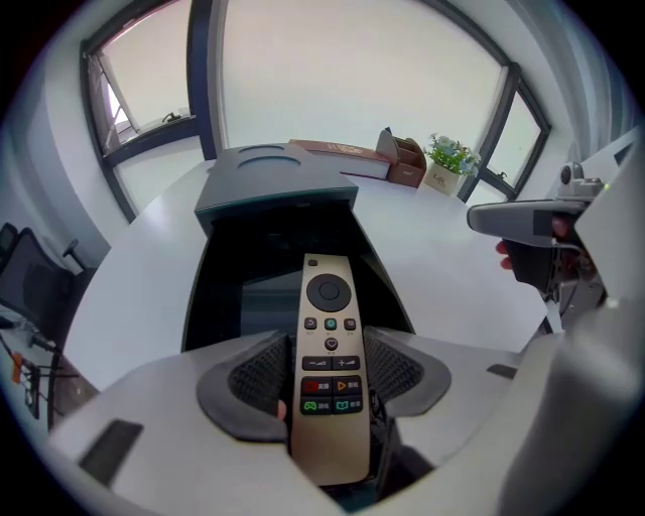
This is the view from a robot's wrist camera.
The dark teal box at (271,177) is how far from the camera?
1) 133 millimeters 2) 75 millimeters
1
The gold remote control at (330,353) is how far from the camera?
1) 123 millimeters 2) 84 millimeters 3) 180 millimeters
2
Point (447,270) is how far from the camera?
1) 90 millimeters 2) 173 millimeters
2
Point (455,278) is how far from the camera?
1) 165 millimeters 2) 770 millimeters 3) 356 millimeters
1
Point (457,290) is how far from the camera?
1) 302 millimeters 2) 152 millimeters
2
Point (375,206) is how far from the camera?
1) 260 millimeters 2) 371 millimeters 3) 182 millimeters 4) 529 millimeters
1
